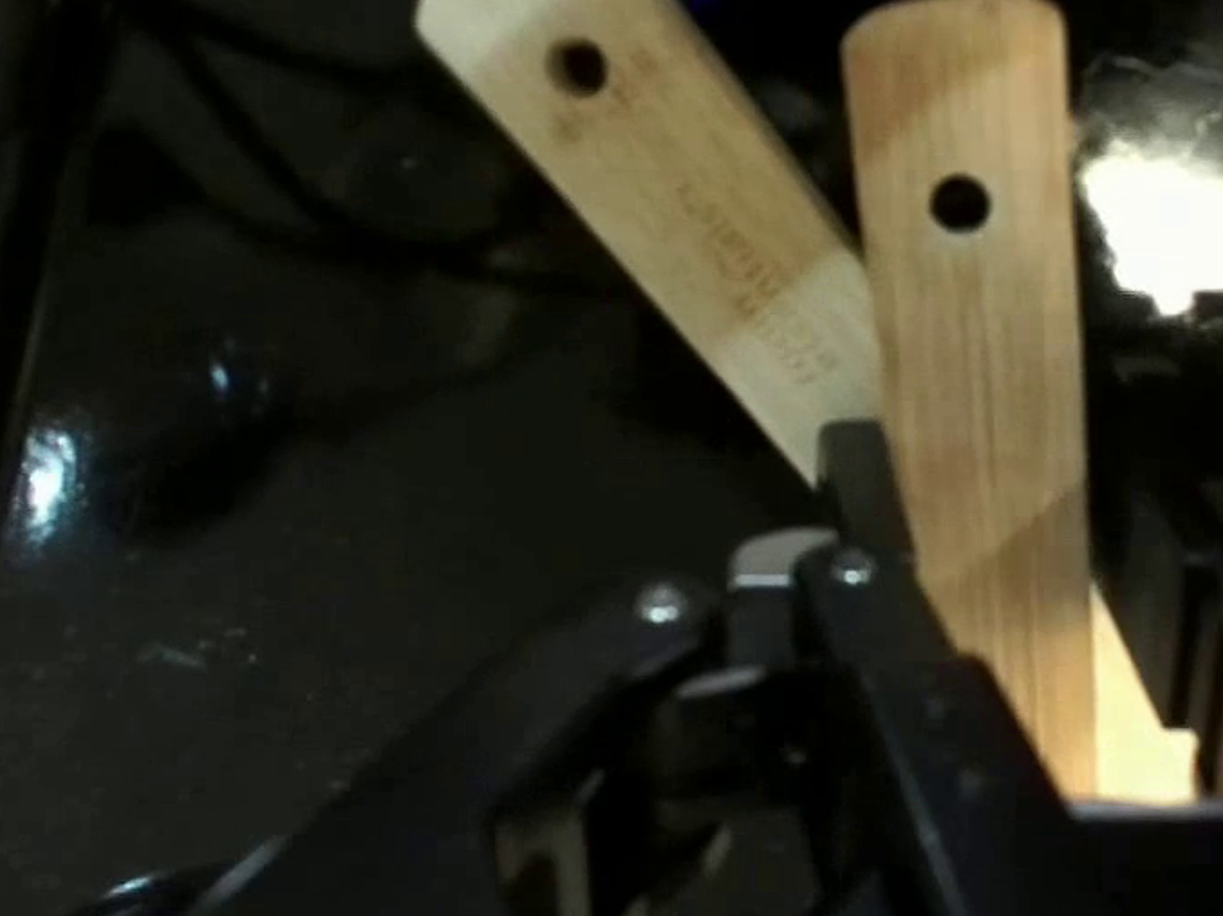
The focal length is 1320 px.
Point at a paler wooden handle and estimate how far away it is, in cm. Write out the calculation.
Position in the image: (559, 28)
Endpoints: (598, 236), (752, 102)
Apparent size = sqrt((752 - 598)^2 + (236 - 102)^2) = 204 px
True size: about 2.4 cm
Depth = focal length * true size / apparent size = 1320 * 2.4 / 204 = 15.5 cm
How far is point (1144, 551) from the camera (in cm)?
15.5
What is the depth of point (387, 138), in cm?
17.3
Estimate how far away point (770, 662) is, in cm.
12.2
